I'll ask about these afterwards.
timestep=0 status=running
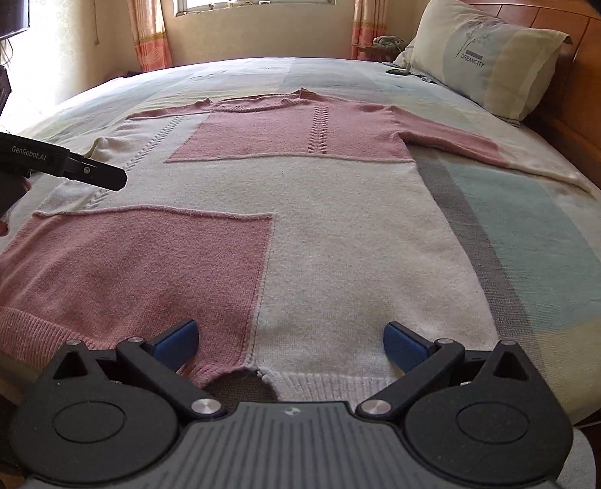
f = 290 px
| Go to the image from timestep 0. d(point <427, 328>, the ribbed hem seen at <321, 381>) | 6.8 cm |
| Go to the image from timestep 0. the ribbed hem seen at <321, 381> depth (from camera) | 12.9 cm |
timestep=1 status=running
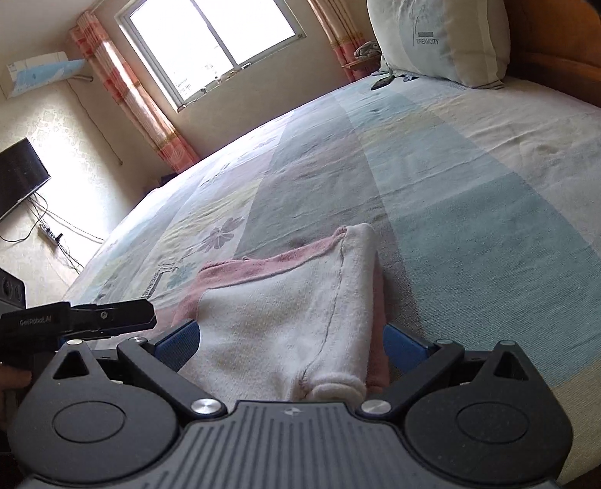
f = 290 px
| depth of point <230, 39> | 209.7 cm |
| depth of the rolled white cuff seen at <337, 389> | 12.5 cm |
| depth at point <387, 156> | 46.0 cm |
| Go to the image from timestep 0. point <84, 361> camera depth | 5.9 cm |
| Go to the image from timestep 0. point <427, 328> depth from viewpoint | 15.0 cm |
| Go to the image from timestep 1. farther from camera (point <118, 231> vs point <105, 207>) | point <105, 207> |
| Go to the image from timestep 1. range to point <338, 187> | 45.6 cm |
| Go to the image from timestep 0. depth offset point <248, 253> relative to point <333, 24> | -173.0 cm |
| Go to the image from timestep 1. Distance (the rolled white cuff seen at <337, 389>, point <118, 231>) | 161.1 cm |
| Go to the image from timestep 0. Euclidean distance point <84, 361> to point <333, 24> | 269.1 cm |
